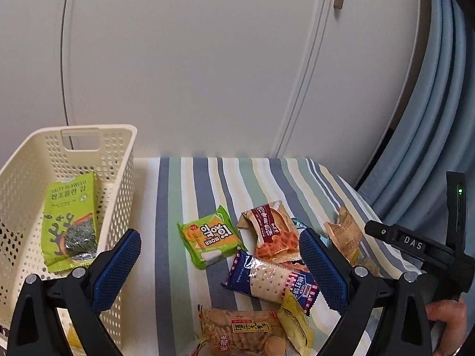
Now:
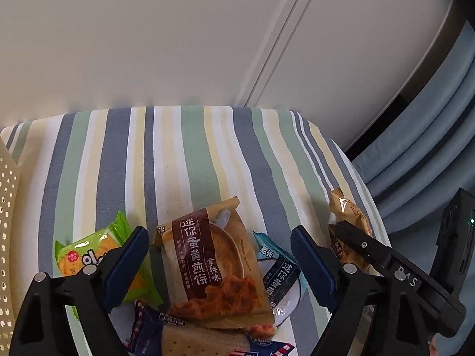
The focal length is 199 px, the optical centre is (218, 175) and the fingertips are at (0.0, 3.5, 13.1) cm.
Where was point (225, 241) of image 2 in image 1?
[278, 216]
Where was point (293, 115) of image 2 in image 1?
[307, 161]
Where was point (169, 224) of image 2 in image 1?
[249, 210]
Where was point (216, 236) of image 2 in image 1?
[273, 213]
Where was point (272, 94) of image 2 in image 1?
[292, 148]
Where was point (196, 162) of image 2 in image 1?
[252, 189]
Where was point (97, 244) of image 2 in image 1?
[209, 221]
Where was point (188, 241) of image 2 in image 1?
[261, 214]
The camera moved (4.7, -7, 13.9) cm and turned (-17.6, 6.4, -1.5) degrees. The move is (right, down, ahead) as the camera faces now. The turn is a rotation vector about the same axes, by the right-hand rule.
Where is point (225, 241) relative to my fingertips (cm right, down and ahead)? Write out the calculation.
Match in image 1: (278, 216)
Lens distortion: small
Corrected for the turn = (278, 216) rotated by (17.6, -6.4, 1.5) degrees = (253, 155)
Shift in y = 155 - 241 = -86 px
Pixels from centre = 155 - 175 = -20 px
Depth = (focal length · move down - pixels from centre · move ahead) / shift = (199 · (-7) - (-20) · 13.9) / (-86) = (-1393 - (-278)) / (-86) = -1115 / (-86) = 13.0 cm
Right of the camera = (x - centre x) · depth / focal length = (225 - 218) · 13.0 / 199 = 0.5 cm
Down from the camera = (y - centre y) · depth / focal length = (241 - 175) · 13.0 / 199 = 4.3 cm
Offset = (right, down, depth) - fingertips = (0.5, 4.3, 13.0) - (0.0, 3.5, 13.1) = (0.5, 0.8, -0.1) cm
Between the fingers? yes
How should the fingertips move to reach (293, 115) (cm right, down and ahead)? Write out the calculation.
Match in image 1: (307, 161)
Lens distortion: too large to triangulate
Depth by eye ≈ 31.5 cm
Right of the camera ≈ 13.0 cm
Down from the camera ≈ -10.4 cm
Offset = (right, down, depth) - fingertips = (13.0, -10.4, 31.5) - (0.0, 3.5, 13.1) = (13.0, -13.9, 18.4) cm
Between the fingers? no
